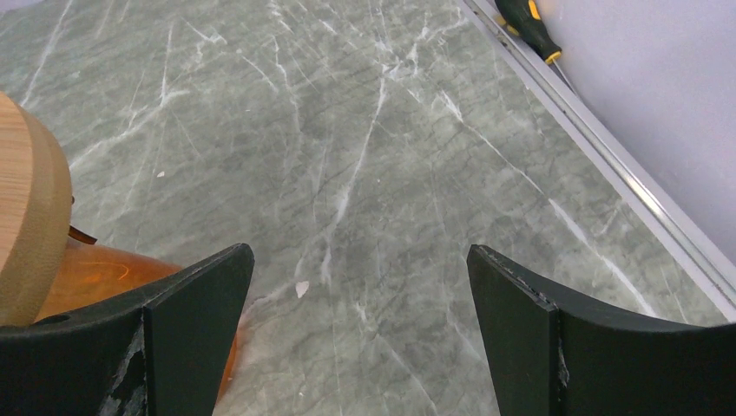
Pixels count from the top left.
| pixel <457, 48> depth from viewpoint | 29.8 cm |
| pixel <533, 228> depth from viewpoint | 21.9 cm |
| pixel <379, 397> depth from viewpoint | 18.2 cm |
| pixel <418, 65> depth from viewpoint | 29.2 cm |
| pixel <424, 16> depth from viewpoint | 32.0 cm |
| pixel <431, 269> depth from viewpoint | 21.1 cm |
| real distance pixel <533, 228> to pixel <418, 65> | 15.4 cm |
| pixel <558, 28> → pixel <431, 269> length | 23.4 cm |
